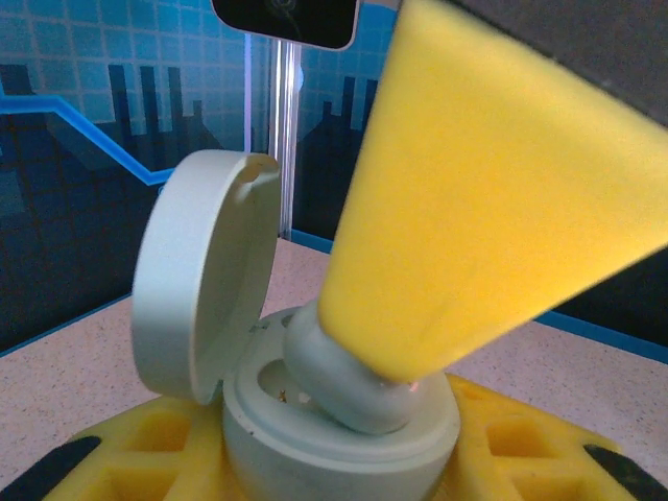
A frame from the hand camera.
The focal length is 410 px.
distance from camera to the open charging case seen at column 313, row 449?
5.1 centimetres
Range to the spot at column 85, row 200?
50.0 centimetres
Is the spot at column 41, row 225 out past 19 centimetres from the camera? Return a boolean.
true
